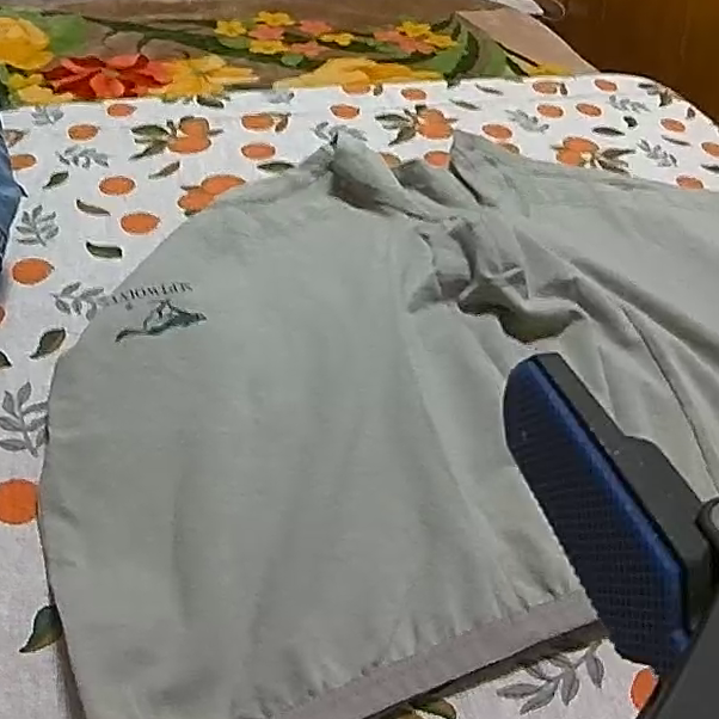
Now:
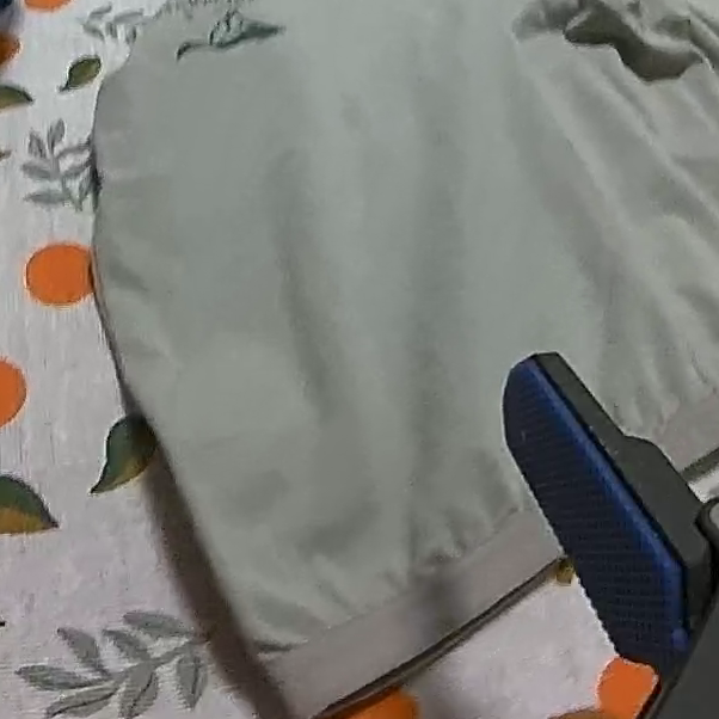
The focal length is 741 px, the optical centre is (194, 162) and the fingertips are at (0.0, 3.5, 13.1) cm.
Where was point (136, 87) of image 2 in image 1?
[82, 367]
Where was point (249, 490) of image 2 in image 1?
[122, 660]
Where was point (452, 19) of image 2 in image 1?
[354, 299]
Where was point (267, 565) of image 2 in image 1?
[127, 710]
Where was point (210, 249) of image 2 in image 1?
[124, 493]
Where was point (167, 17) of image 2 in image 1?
[114, 305]
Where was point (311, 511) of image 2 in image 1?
[164, 678]
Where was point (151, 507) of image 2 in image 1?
[58, 664]
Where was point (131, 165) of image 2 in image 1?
[73, 427]
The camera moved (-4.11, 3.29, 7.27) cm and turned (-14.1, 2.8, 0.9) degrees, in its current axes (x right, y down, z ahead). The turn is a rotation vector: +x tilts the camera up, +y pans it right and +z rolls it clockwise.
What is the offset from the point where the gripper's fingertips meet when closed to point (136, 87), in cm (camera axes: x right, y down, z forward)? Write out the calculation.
Same point in image 1: (82, 367)
Lens distortion: too large to triangulate
Depth: about 22.5 cm
Right of the camera = (x - centre x) * depth / focal length = (136 - 194) * 22.5 / 741 = -1.8 cm
Down from the camera = (y - centre y) * depth / focal length = (87 - 162) * 22.5 / 741 = -2.3 cm
Offset = (right, down, depth) - fingertips = (-1.8, -2.3, 22.5) - (0.0, 3.5, 13.1) = (-1.8, -5.8, 9.4) cm
Between the fingers? no
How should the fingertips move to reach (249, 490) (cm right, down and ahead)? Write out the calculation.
Same point in image 1: (122, 660)
Lens distortion: too large to triangulate
Depth: about 14.2 cm
Right of the camera: about 1.1 cm
Down from the camera: about 6.8 cm
Offset = (right, down, depth) - fingertips = (1.1, 6.8, 14.2) - (0.0, 3.5, 13.1) = (1.1, 3.3, 1.1) cm
Between the fingers? no
